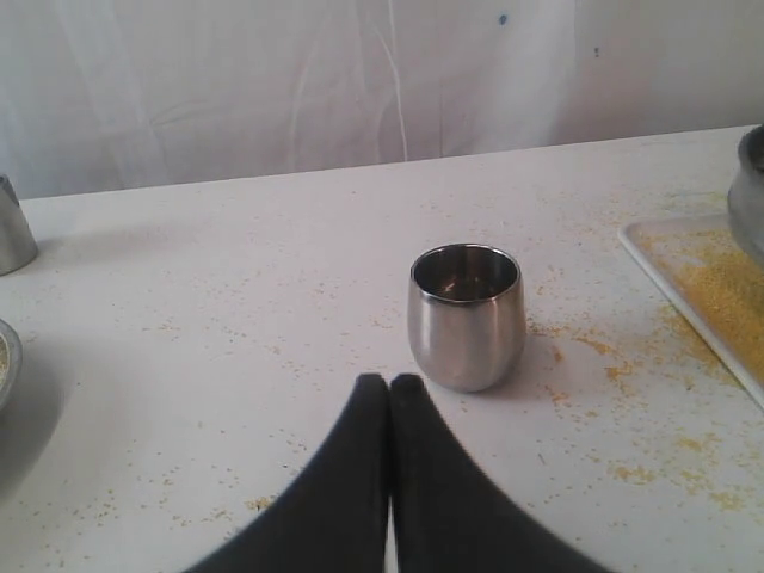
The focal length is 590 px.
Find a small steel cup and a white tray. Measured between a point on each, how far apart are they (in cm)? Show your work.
Small steel cup: at (466, 287), depth: about 39.1 cm
White tray: at (657, 244), depth: about 51.3 cm
Gap across the image: about 18.5 cm
Depth gap = 51.3 - 39.1 = 12.2 cm
Distance = sqrt(gap across the image^2 + depth gap^2) = sqrt(18.5^2 + 12.2^2) = 22.2 cm
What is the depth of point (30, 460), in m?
0.349
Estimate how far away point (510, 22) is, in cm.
71.2
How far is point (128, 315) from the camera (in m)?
0.476
